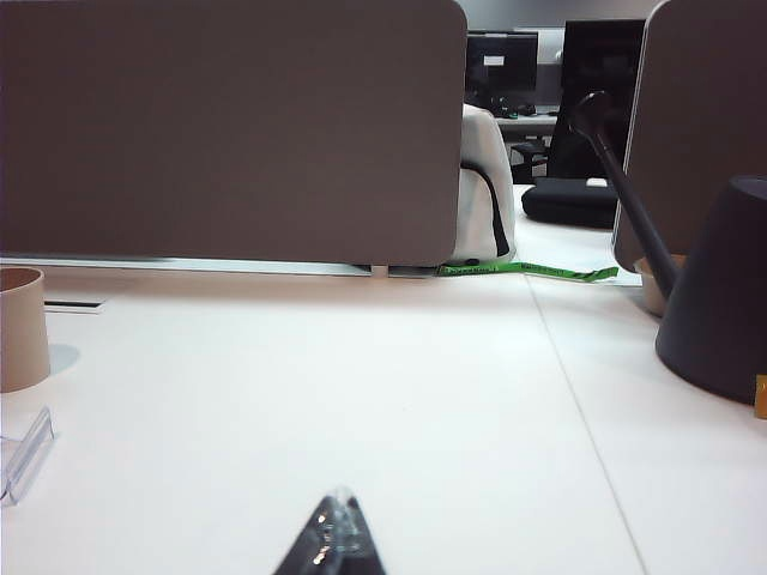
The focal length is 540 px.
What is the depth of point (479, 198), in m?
0.746
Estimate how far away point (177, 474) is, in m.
0.372
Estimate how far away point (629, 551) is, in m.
0.314
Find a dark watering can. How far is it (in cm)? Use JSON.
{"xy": [712, 334], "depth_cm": 46.9}
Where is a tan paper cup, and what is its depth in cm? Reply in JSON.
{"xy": [25, 362], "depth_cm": 46.9}
